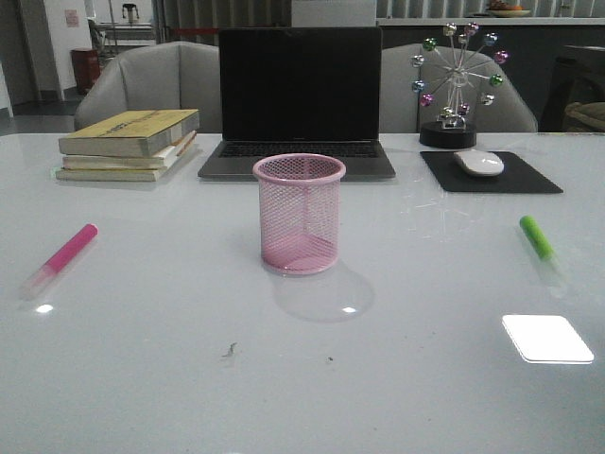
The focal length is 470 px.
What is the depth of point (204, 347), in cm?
36.3
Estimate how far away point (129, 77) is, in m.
1.22
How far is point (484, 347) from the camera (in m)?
0.36
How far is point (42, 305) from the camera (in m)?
0.41
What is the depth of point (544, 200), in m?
0.64
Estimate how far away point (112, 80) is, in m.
1.20
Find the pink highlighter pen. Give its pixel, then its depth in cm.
(90, 230), 52.0 cm
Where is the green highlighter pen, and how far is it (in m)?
(545, 253), 0.461 m
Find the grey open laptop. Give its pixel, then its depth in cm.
(310, 91), 87.3 cm
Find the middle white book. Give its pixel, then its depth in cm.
(165, 157), 71.9 cm
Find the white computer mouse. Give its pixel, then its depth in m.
(477, 162), 0.709 m
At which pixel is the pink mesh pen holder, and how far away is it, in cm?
(300, 193), 41.9 cm
